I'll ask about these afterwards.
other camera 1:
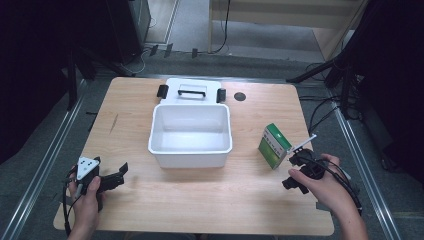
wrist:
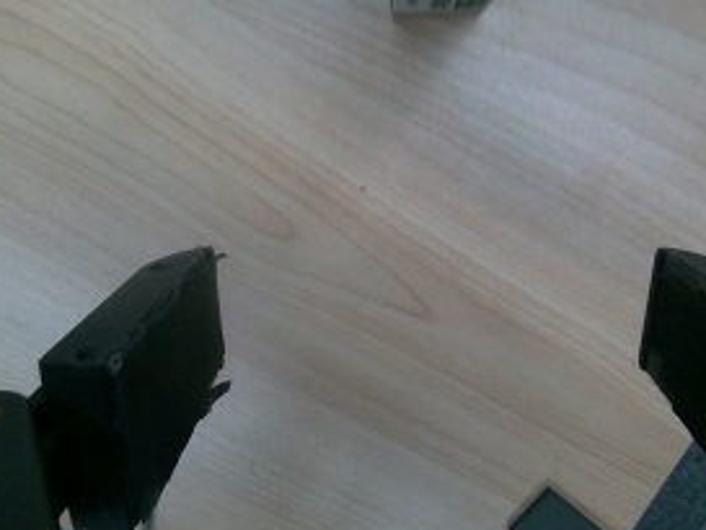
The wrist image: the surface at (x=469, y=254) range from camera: 0.173 m
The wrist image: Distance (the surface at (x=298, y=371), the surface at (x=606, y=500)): 0.113 m
